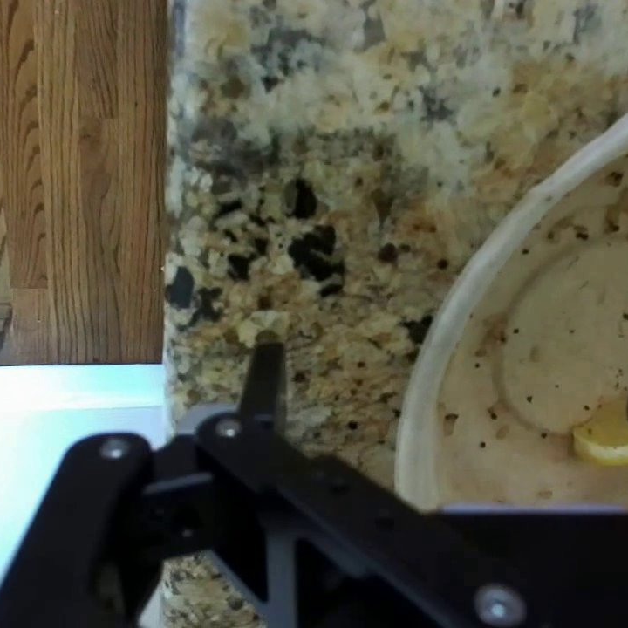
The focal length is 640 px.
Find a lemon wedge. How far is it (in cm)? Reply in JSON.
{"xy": [607, 441], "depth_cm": 26.1}
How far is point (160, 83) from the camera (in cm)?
101.2
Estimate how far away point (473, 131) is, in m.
0.212
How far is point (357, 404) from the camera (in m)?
0.238
